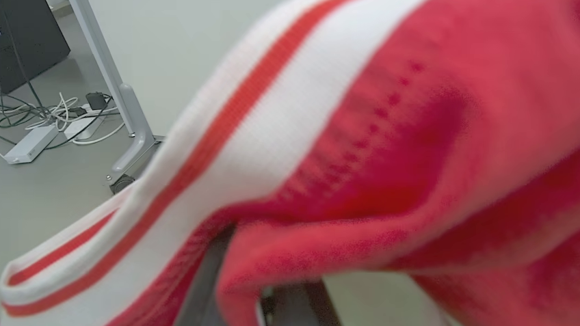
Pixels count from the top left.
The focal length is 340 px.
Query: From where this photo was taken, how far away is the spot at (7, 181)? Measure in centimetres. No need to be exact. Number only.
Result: 98
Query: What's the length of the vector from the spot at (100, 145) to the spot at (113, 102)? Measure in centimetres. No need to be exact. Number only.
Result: 28
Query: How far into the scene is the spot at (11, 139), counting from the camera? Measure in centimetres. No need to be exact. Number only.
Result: 118
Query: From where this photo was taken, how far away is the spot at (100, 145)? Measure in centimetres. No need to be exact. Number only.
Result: 108
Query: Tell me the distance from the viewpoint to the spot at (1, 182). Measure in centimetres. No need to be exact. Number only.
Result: 98
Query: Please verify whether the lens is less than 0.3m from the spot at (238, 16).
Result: nope
